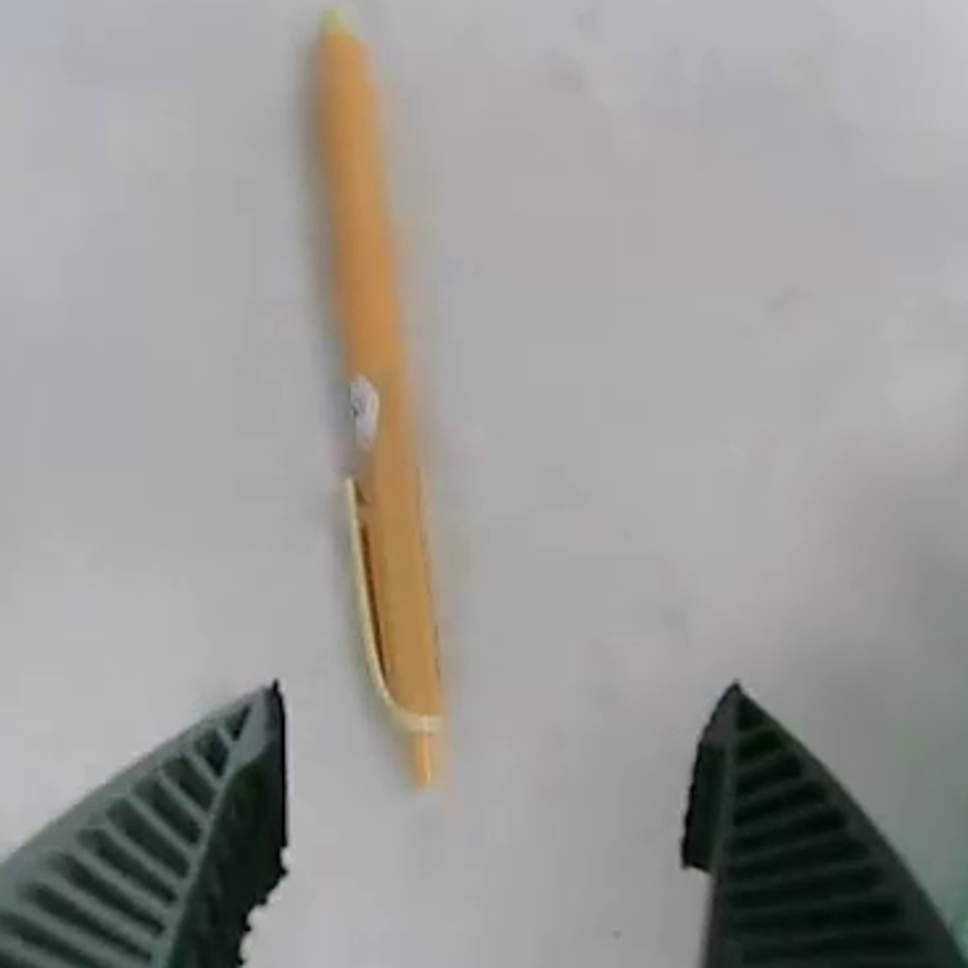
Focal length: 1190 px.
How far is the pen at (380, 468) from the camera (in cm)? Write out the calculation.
Physical span ≈ 15.0 cm
Opposite edges: (332, 14), (413, 774)
Apparent span = √((413 - 332)² + (774 - 14)²) = 764 px
Distance = focal length · physical span / apparent span = 1190 · 15.0 / 764 = 23.4 cm
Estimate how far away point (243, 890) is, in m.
0.12
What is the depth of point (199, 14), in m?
0.23
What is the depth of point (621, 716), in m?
0.23
